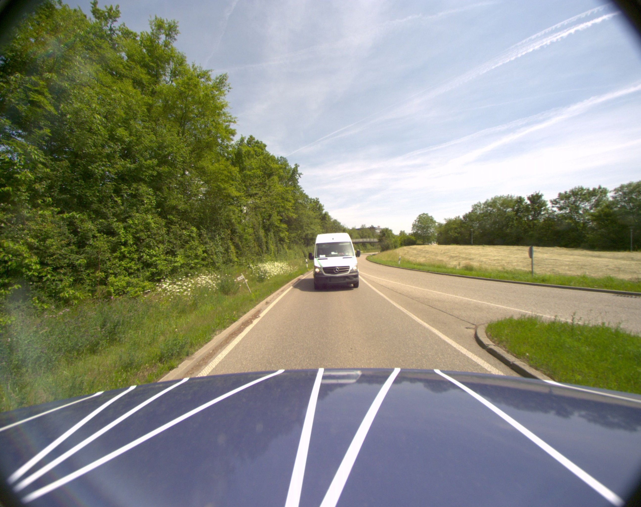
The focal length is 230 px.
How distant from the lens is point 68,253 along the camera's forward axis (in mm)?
6278

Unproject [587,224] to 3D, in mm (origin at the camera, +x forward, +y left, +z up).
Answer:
(39409, -46494, 5502)

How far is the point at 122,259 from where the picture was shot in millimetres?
7917

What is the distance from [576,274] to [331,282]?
12868 mm

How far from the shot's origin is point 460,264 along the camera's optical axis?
17.9 metres

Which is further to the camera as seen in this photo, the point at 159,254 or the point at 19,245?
the point at 159,254

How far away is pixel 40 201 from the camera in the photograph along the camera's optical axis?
6.04 m

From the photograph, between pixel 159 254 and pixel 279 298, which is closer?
pixel 279 298

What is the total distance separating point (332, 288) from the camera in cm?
1058

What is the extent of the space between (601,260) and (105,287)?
1142 inches

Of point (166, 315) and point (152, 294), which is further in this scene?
point (152, 294)

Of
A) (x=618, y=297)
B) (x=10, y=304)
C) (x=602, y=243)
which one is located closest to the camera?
(x=10, y=304)

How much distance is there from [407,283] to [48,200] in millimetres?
13405

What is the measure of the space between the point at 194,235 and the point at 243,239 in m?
5.28

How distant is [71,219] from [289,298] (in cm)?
688

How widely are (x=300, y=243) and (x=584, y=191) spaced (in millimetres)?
48746

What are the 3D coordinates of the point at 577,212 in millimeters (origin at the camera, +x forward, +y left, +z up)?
(38310, -43580, 7384)

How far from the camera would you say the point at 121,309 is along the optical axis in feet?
21.4

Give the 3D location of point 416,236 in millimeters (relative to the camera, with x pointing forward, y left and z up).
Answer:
(73913, -31219, 6298)

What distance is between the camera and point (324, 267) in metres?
9.24

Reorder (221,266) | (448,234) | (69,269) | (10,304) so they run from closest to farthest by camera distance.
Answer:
1. (10,304)
2. (69,269)
3. (221,266)
4. (448,234)

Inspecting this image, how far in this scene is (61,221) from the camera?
20.6ft

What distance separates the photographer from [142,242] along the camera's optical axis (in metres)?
8.81
